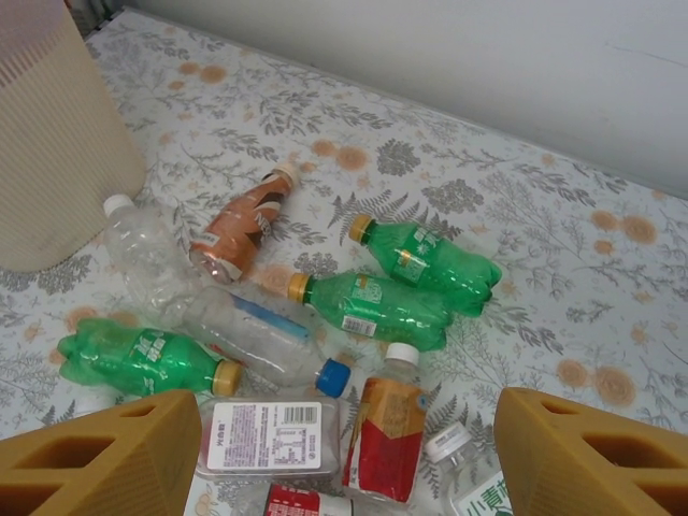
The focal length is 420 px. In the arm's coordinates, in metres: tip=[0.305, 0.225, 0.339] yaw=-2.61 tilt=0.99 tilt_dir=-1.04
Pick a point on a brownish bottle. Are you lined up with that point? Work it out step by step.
Brownish bottle: at (226, 249)
Where the gripper would land if lowered straight down: (348, 476)
Offset right in the image ≈ -0.120 m
Offset up in the image ≈ 0.200 m
Image right, in the arm's axes = (cos(yaw), sin(yaw)) = (cos(-2.61), sin(-2.61)) = (-0.862, -0.507)
Image up, in the arm's axes = (-sin(yaw), cos(yaw)) = (0.507, -0.862)
Move = offset right * image right + offset up * image up = -0.120 * (-0.862, -0.507) + 0.200 * (0.507, -0.862) = (0.205, -0.112) m
Target = tip + move = (0.305, 0.225) + (0.205, -0.112) = (0.510, 0.113) m
Length of the move = sqrt(0.205^2 + (-0.112)^2) = 0.234 m
Lined up (within 0.02 m)? 0.234 >= 0.02, so no
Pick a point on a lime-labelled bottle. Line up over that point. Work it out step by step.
Lime-labelled bottle: at (414, 255)
Where the gripper would land if lowered straight down: (348, 476)
Offset right in the image ≈ 0.066 m
Offset up in the image ≈ 0.193 m
Image right, in the arm's axes = (cos(yaw), sin(yaw)) = (cos(-2.61), sin(-2.61)) = (-0.862, -0.507)
Image up, in the arm's axes = (-sin(yaw), cos(yaw)) = (0.507, -0.862)
Move = offset right * image right + offset up * image up = 0.066 * (-0.862, -0.507) + 0.193 * (0.507, -0.862) = (0.041, -0.200) m
Target = tip + move = (0.305, 0.225) + (0.041, -0.200) = (0.346, 0.025) m
Length of the move = sqrt(0.041^2 + (-0.200)^2) = 0.204 m
Lined up already (within 0.02 m)? 0.204 >= 0.02, so no
